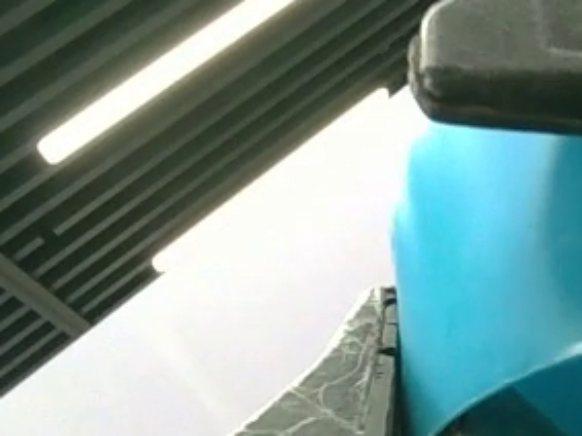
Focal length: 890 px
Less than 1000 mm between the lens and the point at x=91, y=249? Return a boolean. False
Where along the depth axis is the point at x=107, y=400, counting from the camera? 846 mm.
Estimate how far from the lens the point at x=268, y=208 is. 890 mm.
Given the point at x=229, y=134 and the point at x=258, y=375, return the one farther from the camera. The point at x=229, y=134.
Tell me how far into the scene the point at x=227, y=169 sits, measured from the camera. 3011 mm.
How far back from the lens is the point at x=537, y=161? 104 mm.
